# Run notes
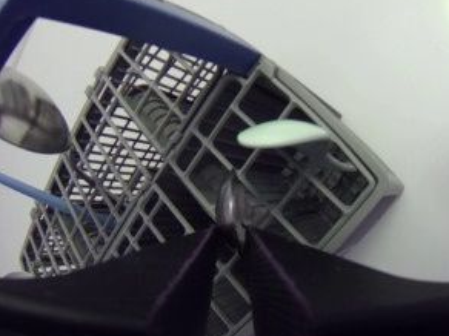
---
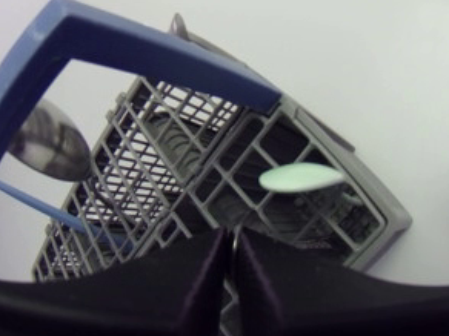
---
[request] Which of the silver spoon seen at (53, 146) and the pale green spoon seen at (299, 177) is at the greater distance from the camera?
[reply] silver spoon
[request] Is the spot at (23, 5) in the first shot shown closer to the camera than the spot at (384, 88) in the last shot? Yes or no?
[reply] yes
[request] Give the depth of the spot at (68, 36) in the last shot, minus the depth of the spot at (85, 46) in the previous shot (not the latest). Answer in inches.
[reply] -13.6
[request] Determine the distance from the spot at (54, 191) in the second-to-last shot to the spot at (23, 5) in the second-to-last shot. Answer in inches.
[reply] 6.6
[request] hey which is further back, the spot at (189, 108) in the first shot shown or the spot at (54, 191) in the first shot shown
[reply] spot at (54, 191) in the first shot shown
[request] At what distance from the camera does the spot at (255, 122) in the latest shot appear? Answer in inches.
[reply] 5.4
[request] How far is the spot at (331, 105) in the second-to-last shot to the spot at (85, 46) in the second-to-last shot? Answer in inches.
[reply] 13.3
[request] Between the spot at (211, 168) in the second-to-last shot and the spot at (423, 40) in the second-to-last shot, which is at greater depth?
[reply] spot at (423, 40) in the second-to-last shot
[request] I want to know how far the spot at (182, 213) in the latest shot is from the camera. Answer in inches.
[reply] 6.0
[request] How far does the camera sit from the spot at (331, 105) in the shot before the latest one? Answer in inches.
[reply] 9.0
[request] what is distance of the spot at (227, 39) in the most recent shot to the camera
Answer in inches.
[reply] 12.2
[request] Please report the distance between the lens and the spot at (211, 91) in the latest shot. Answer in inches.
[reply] 4.2
